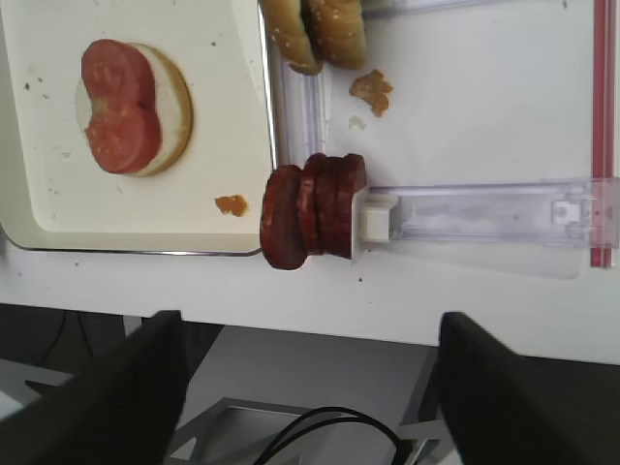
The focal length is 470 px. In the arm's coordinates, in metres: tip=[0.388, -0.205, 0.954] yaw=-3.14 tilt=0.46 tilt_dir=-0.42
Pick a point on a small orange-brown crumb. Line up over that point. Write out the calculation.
Small orange-brown crumb: at (233, 203)
Going straight down, the gripper lands at: (437, 217)
Gap right in the image ~ -0.141 m
Gap up in the image ~ -0.001 m
Image right, in the arm's axes = (cos(yaw), sin(yaw)) = (cos(-3.14), sin(-3.14)) = (-1.000, -0.002)
Image up, in the arm's axes = (-sin(yaw), cos(yaw)) = (0.002, -1.000)
Move = gap right * image right + gap up * image up = -0.141 * (-1.000, -0.002) + (-0.001) * (0.002, -1.000) = (0.141, 0.001) m
Goal = tip + move = (0.388, -0.205) + (0.141, 0.001) = (0.529, -0.204) m
Distance to move = sqrt(0.141**2 + 0.001**2) = 0.141 m
Lined up to begin with (within 0.02 m)? 0.141 >= 0.02, so no
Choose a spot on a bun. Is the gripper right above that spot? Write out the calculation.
Bun: at (334, 19)
Going straight down, the gripper lands at: (437, 217)
Gap right in the image ~ -0.041 m
Gap up in the image ~ 0.103 m
Image right, in the arm's axes = (cos(yaw), sin(yaw)) = (cos(-3.14), sin(-3.14)) = (-1.000, -0.002)
Image up, in the arm's axes = (-sin(yaw), cos(yaw)) = (0.002, -1.000)
Move = gap right * image right + gap up * image up = -0.041 * (-1.000, -0.002) + 0.103 * (0.002, -1.000) = (0.041, -0.103) m
Goal = tip + move = (0.388, -0.205) + (0.041, -0.103) = (0.429, -0.308) m
Distance to move = sqrt(0.041**2 + (-0.103)**2) = 0.111 m
Lined up (within 0.02 m)? 0.111 >= 0.02, so no
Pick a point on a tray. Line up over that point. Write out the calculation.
Tray: at (61, 203)
Going straight down, the gripper lands at: (437, 217)
Gap right in the image ~ -0.303 m
Gap up in the image ~ -0.013 m (measured parallel to the ground, though from here the point appears above the landing spot)
Image right, in the arm's axes = (cos(yaw), sin(yaw)) = (cos(-3.14), sin(-3.14)) = (-1.000, -0.002)
Image up, in the arm's axes = (-sin(yaw), cos(yaw)) = (0.002, -1.000)
Move = gap right * image right + gap up * image up = -0.303 * (-1.000, -0.002) + (-0.013) * (0.002, -1.000) = (0.303, 0.014) m
Goal = tip + move = (0.388, -0.205) + (0.303, 0.014) = (0.691, -0.191) m
Distance to move = sqrt(0.303**2 + 0.014**2) = 0.303 m
Lined up to begin with (within 0.02 m)? 0.303 >= 0.02, so no
